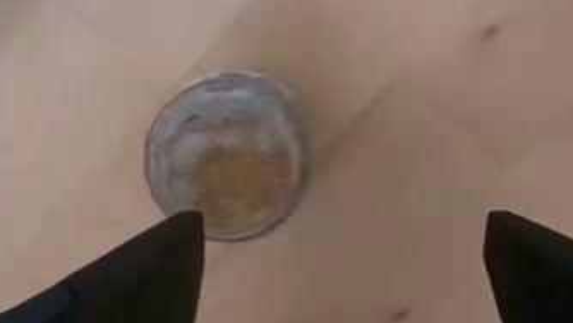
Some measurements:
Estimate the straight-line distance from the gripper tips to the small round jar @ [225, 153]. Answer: 3.1 centimeters
